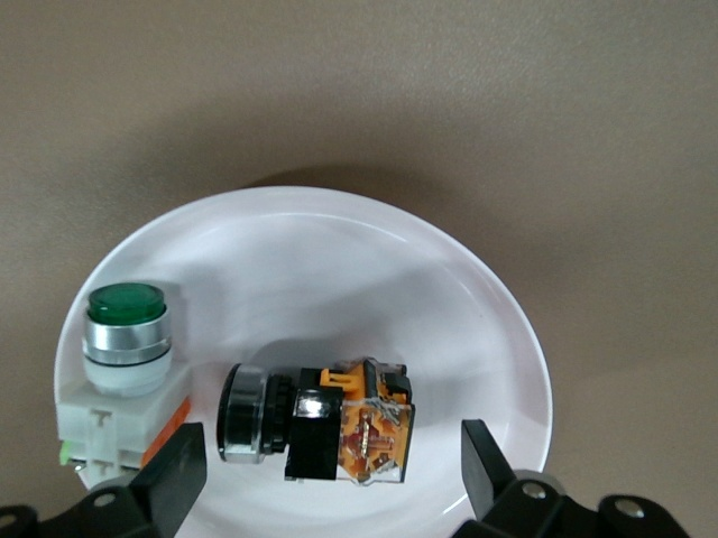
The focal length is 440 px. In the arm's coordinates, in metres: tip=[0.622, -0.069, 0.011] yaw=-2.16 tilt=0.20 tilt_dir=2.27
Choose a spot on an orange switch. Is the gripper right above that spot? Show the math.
Orange switch: pixel (320, 432)
Going straight down, the gripper lands at: (333, 428)
Gap right in the image ≈ -0.003 m
Gap up in the image ≈ 0.006 m
Image right, in the arm's axes = (cos(yaw), sin(yaw)) = (cos(-2.16), sin(-2.16)) = (-0.556, -0.831)
Image up, in the arm's axes = (-sin(yaw), cos(yaw)) = (0.831, -0.556)
Move = gap right × image right + gap up × image up = -0.003 × (-0.556, -0.831) + 0.006 × (0.831, -0.556) = (0.007, -0.001) m
Target = tip + move = (0.622, -0.069) + (0.007, -0.001) = (0.629, -0.070) m
Length of the move = √(0.007² + (-0.001)²) = 0.007 m
Lined up (within 0.02 m)? 0.007 < 0.02, so yes
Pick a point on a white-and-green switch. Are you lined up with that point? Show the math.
White-and-green switch: pixel (121, 370)
Going straight down, the gripper lands at: (333, 428)
Gap right in the image ≈ -0.069 m
Gap up in the image ≈ 0.032 m
Image right, in the arm's axes = (cos(yaw), sin(yaw)) = (cos(-2.16), sin(-2.16)) = (-0.556, -0.831)
Image up, in the arm's axes = (-sin(yaw), cos(yaw)) = (0.831, -0.556)
Move = gap right × image right + gap up × image up = -0.069 × (-0.556, -0.831) + 0.032 × (0.831, -0.556) = (0.065, 0.040) m
Target = tip + move = (0.622, -0.069) + (0.065, 0.040) = (0.687, -0.029) m
Length of the move = √(0.065² + 0.040²) = 0.076 m
Lined up (within 0.02 m)? 0.076 ≥ 0.02, so no
